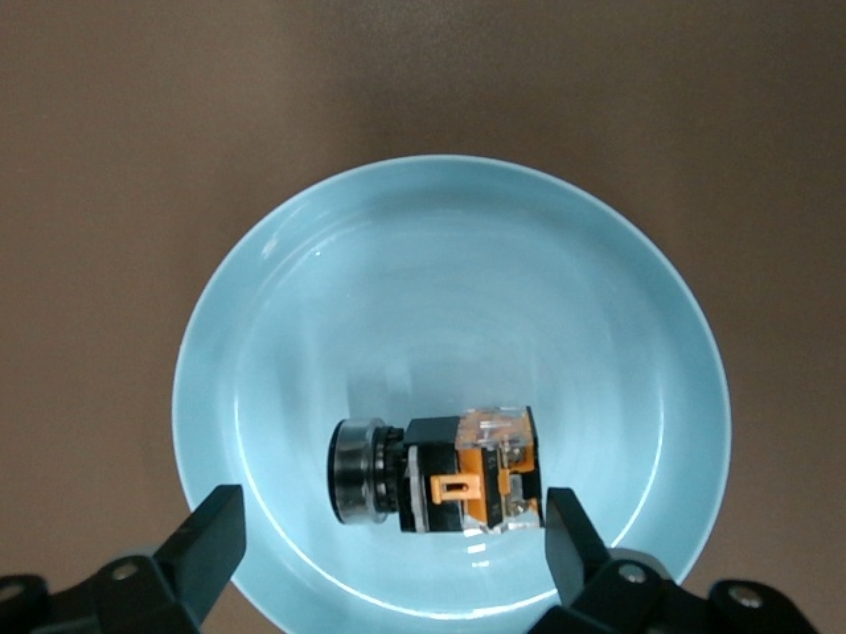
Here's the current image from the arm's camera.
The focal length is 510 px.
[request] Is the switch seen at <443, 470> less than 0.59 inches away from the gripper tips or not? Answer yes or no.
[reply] no
